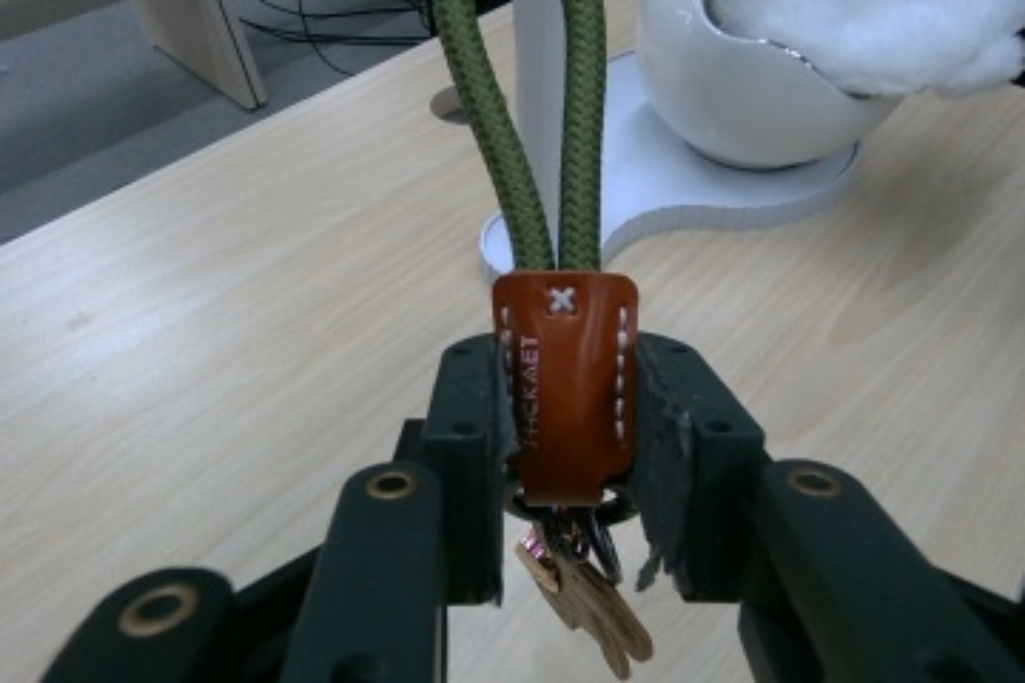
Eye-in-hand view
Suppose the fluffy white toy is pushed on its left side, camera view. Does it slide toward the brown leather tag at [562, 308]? No
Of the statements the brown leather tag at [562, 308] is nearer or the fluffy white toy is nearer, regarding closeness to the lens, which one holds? The brown leather tag is nearer
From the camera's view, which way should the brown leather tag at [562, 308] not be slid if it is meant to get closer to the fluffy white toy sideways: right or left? Left
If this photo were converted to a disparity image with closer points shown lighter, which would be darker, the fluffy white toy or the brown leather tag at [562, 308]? The fluffy white toy
